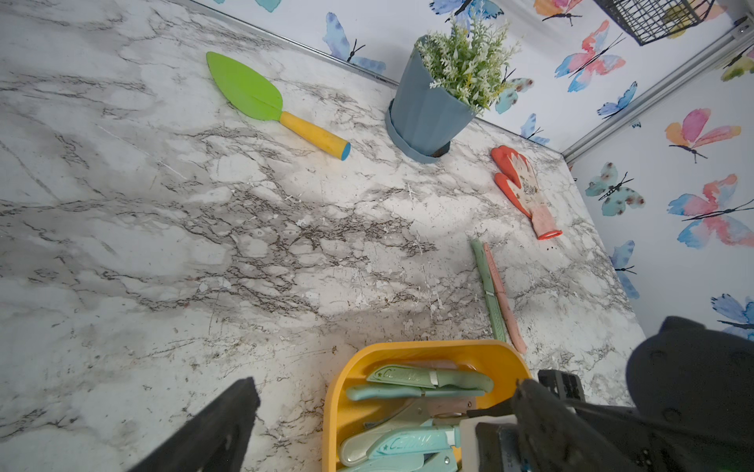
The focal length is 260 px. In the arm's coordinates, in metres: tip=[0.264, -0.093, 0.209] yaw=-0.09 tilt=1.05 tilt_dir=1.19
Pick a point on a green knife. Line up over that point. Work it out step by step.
Green knife: pixel (487, 286)
Spot straight below the gripper: (287, 396)
Gap right in the image: about 0.280 m
Gap up in the image: about 0.145 m
Image right, in the arm's axes = (cos(yaw), sin(yaw)) = (cos(-0.09), sin(-0.09)) = (0.996, -0.090)
Image up, in the arm's axes = (-sin(yaw), cos(yaw)) = (0.090, 0.996)
Move = gap right * image right + gap up * image up = 0.280 * (0.996, -0.090) + 0.145 * (0.090, 0.996) = (0.292, 0.119) m
Target = tip + move = (0.264, -0.093) + (0.292, 0.119) = (0.556, 0.026) m
Distance to move = sqrt(0.292^2 + 0.119^2) = 0.315 m
Lined up to begin with (within 0.02 m)? 0.315 >= 0.02, so no
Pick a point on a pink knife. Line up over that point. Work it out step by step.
Pink knife: pixel (504, 302)
Spot straight below the gripper: (287, 396)
Gap right in the image: about 0.311 m
Gap up in the image: about 0.123 m
Image right, in the arm's axes = (cos(yaw), sin(yaw)) = (cos(-0.09), sin(-0.09)) = (0.996, -0.090)
Image up, in the arm's axes = (-sin(yaw), cos(yaw)) = (0.090, 0.996)
Move = gap right * image right + gap up * image up = 0.311 * (0.996, -0.090) + 0.123 * (0.090, 0.996) = (0.321, 0.095) m
Target = tip + move = (0.264, -0.093) + (0.321, 0.095) = (0.585, 0.002) m
Distance to move = sqrt(0.321^2 + 0.095^2) = 0.335 m
Lined up to begin with (within 0.02 m)? 0.335 >= 0.02, so no
